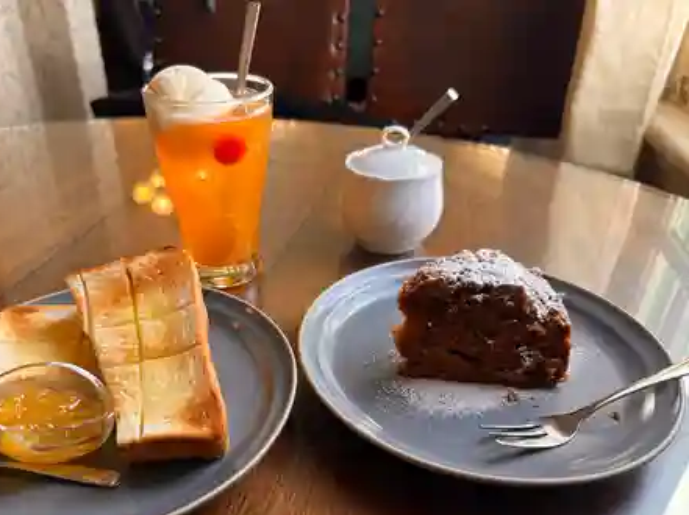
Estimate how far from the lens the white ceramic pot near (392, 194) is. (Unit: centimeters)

Somewhere near 85.3 cm.

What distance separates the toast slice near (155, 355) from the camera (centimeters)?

Looks like 70.6 cm.

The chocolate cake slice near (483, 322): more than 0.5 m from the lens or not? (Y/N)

Y

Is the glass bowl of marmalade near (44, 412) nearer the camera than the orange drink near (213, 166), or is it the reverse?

The glass bowl of marmalade sits closer.

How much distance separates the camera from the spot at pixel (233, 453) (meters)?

It's about 0.658 m away.

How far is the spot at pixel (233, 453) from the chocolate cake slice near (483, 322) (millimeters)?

I'd say 176 mm.

